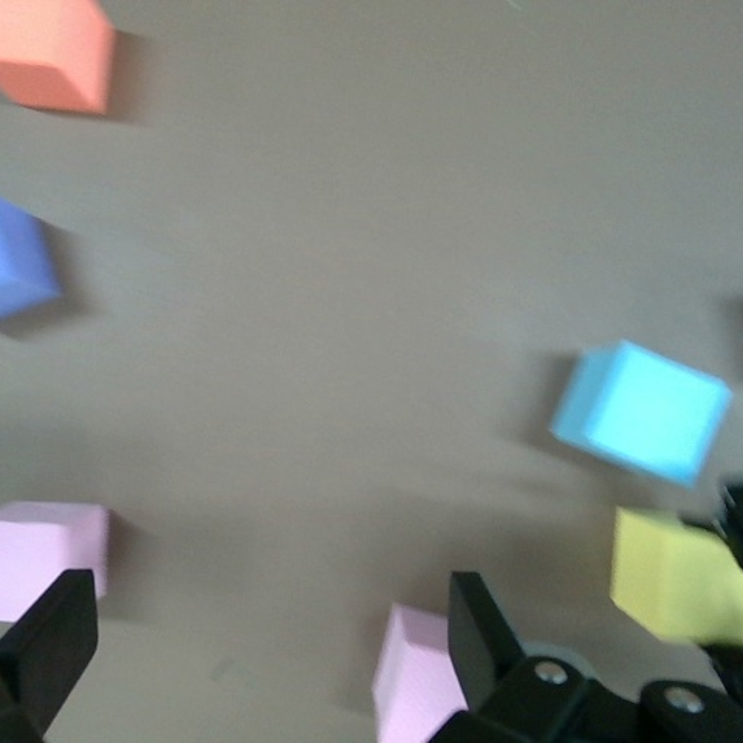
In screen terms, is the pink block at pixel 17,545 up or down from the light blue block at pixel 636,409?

down

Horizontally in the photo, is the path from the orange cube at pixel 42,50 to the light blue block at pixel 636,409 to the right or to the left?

right

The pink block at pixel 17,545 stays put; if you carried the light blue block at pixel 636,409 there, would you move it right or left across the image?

left

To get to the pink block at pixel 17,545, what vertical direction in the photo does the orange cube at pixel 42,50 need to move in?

down

